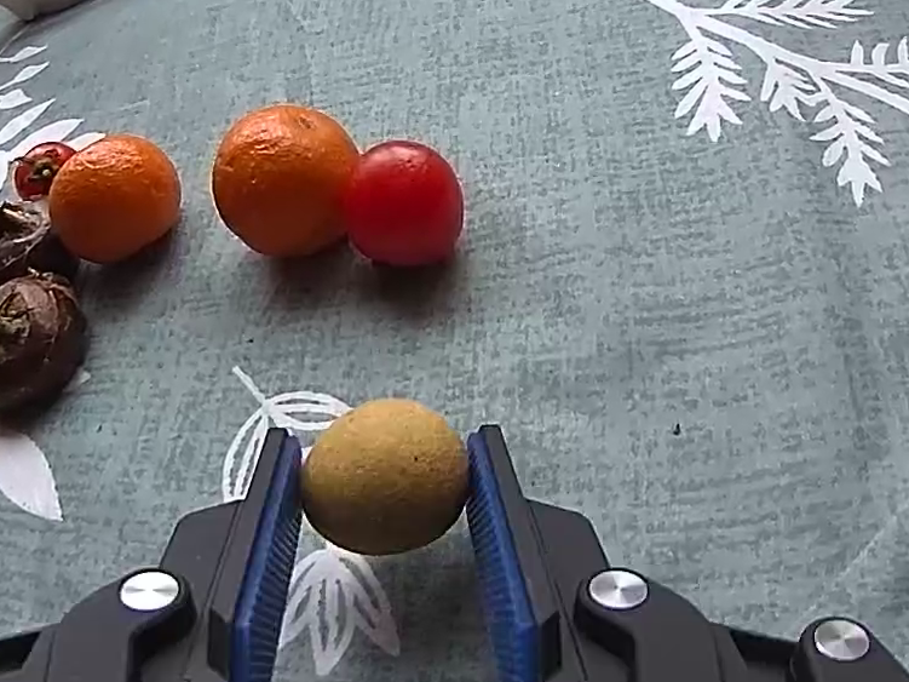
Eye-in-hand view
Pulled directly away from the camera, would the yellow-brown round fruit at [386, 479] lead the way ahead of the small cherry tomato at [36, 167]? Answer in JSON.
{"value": "no"}
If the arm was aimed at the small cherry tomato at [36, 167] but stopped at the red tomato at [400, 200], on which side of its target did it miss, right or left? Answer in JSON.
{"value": "right"}
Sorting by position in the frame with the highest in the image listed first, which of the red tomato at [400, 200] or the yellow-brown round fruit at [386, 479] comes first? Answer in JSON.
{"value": "the red tomato"}
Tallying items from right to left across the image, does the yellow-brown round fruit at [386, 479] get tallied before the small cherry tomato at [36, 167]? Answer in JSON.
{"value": "yes"}
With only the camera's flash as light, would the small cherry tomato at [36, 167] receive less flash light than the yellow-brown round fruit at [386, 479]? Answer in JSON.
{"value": "yes"}
